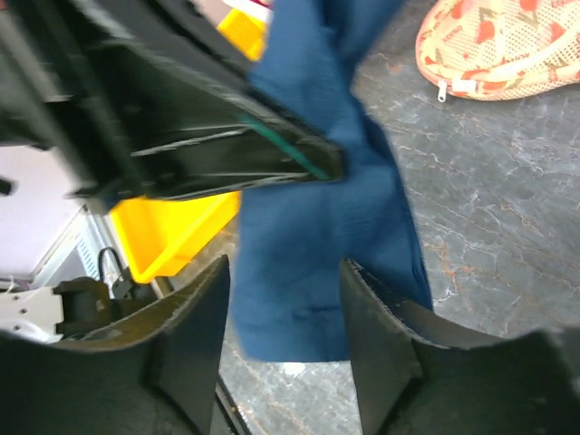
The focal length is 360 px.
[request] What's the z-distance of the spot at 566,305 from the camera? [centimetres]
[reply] Roughly 30.5 centimetres from the viewpoint.
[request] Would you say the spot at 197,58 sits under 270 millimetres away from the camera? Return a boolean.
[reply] true
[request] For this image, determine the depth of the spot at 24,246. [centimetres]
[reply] It's 69.9 centimetres away.
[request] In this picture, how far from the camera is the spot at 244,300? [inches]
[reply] That's 6.4 inches.
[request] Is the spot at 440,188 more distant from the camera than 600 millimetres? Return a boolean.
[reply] false
